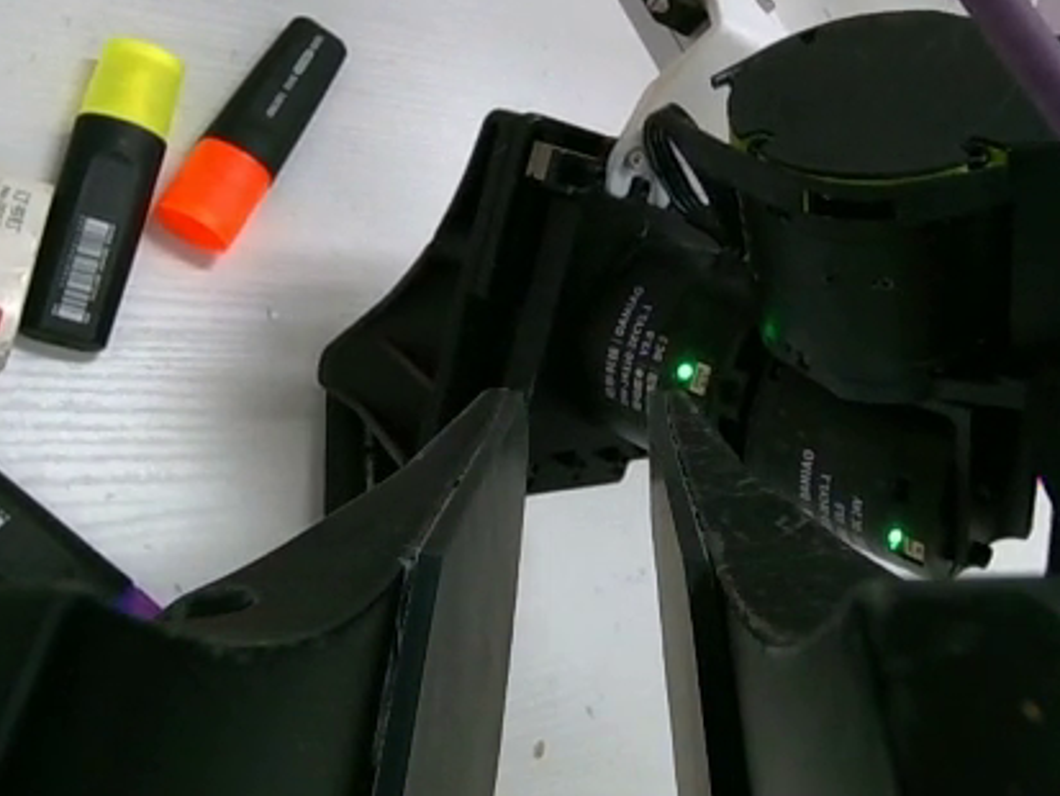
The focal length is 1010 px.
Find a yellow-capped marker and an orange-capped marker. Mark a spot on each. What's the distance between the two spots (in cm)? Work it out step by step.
Yellow-capped marker: at (116, 145), depth ≈ 31.0 cm
Orange-capped marker: at (247, 142), depth ≈ 33.8 cm
Offset across the image ≈ 3.1 cm
Depth offset = 33.8 - 31.0 = 2.8 cm
Straight-line distance = √(offset across the image² + depth offset²) = √(3.1² + 2.8²) = 4.2 cm
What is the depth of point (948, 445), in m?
0.198
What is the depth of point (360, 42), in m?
0.403
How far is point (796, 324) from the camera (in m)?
0.191
